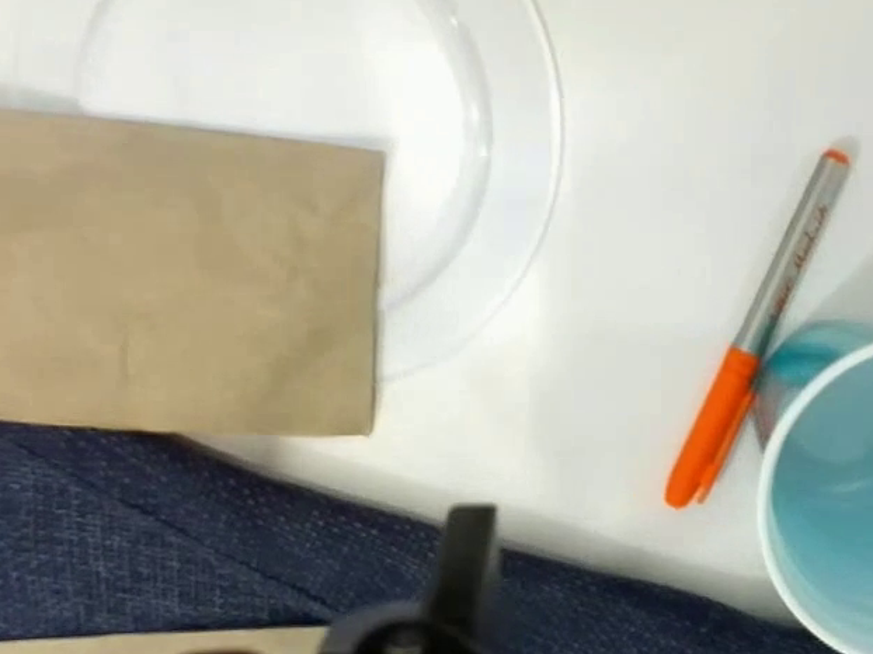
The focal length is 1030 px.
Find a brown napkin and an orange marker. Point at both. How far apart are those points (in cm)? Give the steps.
Brown napkin: pixel (143, 257), depth ≈ 36.1 cm
Orange marker: pixel (730, 390), depth ≈ 37.9 cm
Gap in the image plane ≈ 21.3 cm
Depth gap = 37.9 - 36.1 = 1.8 cm
Total distance = √(gap in the image plane² + depth gap²) = √(21.3² + 1.8²) = 21.4 cm
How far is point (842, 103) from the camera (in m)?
0.360
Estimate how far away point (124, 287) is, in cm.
36.3
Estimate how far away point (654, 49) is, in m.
0.353
